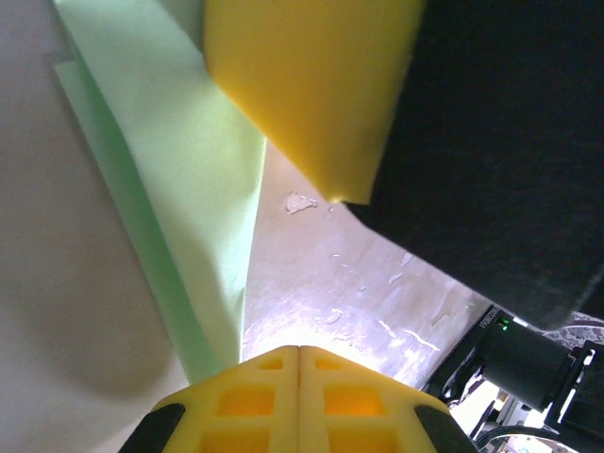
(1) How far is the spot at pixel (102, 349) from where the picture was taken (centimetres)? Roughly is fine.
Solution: 7
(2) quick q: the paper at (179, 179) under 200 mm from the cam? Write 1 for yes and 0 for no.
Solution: 1
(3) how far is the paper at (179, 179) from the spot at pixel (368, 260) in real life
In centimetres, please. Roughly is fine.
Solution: 9
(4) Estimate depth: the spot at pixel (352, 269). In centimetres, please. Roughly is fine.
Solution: 13
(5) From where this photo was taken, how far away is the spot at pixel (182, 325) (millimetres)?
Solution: 82
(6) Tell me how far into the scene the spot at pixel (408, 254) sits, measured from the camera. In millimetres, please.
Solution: 160
